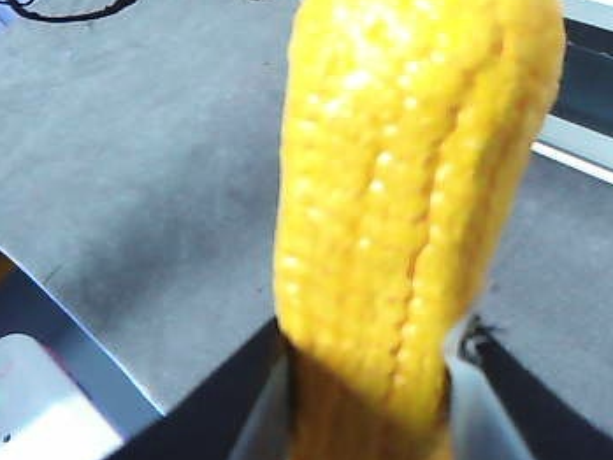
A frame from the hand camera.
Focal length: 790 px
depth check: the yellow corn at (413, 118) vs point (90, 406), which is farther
Point (90, 406) is deeper.
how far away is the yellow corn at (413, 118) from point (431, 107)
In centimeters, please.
Roughly 0.3 centimeters in a straight line.
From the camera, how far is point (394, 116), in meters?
About 0.100 meters from the camera.
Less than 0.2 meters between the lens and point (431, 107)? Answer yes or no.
yes
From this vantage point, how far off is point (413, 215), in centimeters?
Looks like 10.5 centimeters.
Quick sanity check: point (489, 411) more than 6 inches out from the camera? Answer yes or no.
no
